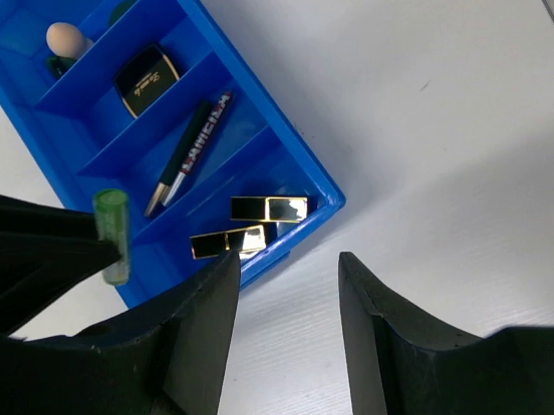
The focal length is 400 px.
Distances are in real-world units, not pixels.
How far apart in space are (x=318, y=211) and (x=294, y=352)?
0.17m

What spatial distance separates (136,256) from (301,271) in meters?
0.15

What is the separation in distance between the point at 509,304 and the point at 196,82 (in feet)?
1.10

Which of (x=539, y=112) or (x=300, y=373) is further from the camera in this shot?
(x=300, y=373)

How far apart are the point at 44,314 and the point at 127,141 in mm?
242

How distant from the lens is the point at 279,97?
1.246 feet

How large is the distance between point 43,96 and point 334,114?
0.902 ft

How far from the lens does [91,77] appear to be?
0.40m

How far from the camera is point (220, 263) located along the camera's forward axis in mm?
130

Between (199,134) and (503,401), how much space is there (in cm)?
37.7

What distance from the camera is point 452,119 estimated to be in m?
0.34

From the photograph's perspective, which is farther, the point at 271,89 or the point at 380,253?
the point at 271,89

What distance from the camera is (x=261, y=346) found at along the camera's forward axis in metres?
0.39

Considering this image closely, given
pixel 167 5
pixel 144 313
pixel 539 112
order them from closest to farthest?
pixel 144 313 < pixel 539 112 < pixel 167 5

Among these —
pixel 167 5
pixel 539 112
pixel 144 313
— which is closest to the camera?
pixel 144 313

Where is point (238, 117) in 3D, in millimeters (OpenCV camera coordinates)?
(-37, -87, 386)

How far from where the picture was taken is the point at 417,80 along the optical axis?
343 mm

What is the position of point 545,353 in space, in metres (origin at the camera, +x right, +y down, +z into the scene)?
(0.022, 0.012, 0.031)

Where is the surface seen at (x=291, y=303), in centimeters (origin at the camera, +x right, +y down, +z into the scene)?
(1.4, 9.3, 38.1)

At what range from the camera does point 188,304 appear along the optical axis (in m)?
0.09

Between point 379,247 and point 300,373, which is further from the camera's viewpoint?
point 300,373

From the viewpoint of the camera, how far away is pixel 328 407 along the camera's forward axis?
37.3cm

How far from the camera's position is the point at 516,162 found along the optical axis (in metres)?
0.32
